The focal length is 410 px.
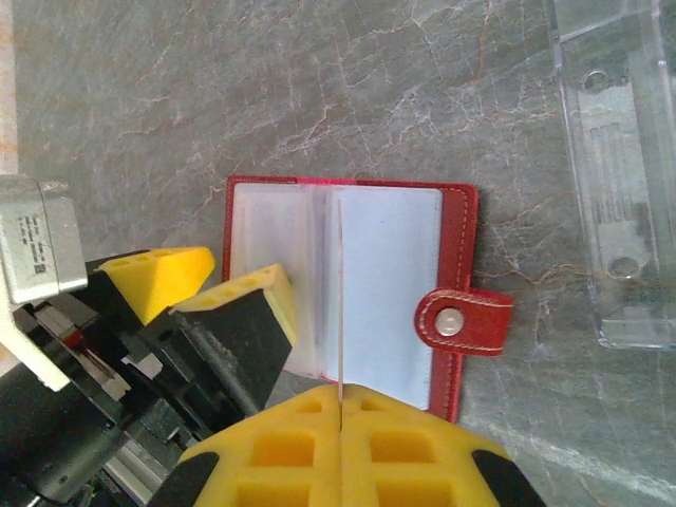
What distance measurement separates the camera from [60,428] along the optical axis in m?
0.15

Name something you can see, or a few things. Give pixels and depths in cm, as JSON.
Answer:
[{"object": "open card holder", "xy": [456, 243], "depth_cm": 16.7}]

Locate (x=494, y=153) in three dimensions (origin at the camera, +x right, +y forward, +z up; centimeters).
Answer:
(5.8, 15.8, 3.7)

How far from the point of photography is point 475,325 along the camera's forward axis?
0.15 meters

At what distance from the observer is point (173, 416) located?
161mm

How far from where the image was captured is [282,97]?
0.747 ft

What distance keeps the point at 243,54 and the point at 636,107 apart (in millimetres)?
205

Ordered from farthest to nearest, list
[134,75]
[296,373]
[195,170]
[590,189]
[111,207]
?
[111,207]
[134,75]
[195,170]
[296,373]
[590,189]

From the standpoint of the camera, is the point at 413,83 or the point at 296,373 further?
the point at 296,373

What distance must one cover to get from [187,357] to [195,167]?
0.17 meters

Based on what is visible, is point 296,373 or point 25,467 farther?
point 296,373

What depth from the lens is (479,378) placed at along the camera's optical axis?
0.17 metres

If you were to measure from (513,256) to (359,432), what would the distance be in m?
0.11

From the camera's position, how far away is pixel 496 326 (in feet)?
0.49

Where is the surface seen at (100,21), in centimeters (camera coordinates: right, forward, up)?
(-21.6, 36.5, 20.4)

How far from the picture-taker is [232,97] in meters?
0.26

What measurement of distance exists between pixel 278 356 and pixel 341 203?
7.8cm

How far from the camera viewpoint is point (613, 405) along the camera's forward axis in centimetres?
13.8
